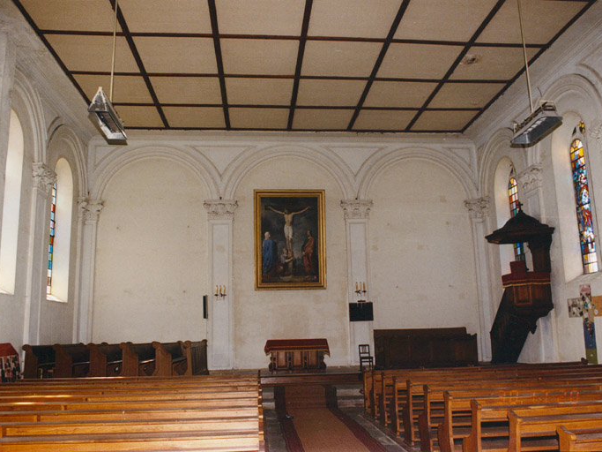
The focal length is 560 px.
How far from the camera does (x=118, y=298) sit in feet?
42.3

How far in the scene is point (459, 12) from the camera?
8538mm

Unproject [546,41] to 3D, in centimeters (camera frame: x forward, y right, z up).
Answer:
(953, 422, 316)

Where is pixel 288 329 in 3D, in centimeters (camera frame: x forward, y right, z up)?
(1307, -29, -243)

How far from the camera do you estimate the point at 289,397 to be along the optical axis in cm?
1046

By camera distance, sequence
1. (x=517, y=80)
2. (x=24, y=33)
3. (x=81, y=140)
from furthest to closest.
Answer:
(x=81, y=140) > (x=517, y=80) > (x=24, y=33)

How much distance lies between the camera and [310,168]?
14.0 metres

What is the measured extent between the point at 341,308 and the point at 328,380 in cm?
271

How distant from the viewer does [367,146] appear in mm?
14054

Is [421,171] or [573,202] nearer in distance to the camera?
[573,202]

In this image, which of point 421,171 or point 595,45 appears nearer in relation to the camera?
point 595,45

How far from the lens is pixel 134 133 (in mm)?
13417

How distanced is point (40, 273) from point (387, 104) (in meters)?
7.76

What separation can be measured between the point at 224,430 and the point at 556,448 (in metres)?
2.83

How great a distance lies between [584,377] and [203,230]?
9321 millimetres

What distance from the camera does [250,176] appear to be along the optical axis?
13.8m

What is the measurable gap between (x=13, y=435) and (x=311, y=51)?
7863 millimetres

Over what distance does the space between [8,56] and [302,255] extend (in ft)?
24.2

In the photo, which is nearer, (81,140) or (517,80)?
(517,80)

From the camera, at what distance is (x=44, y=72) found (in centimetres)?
1013

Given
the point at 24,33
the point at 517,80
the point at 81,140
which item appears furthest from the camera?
the point at 81,140

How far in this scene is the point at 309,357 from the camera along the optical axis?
38.2ft

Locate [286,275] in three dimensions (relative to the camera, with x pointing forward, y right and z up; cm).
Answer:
(1323, -36, -118)
